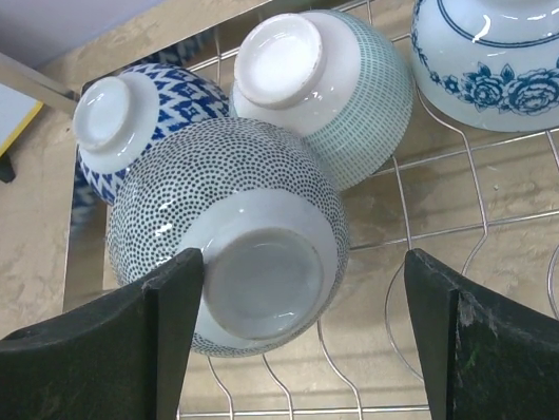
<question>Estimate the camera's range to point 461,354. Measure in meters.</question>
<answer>0.093</answer>
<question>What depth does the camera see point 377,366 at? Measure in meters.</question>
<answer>0.250</answer>
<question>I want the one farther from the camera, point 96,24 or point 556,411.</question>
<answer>point 96,24</answer>
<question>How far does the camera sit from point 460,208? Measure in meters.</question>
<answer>0.249</answer>
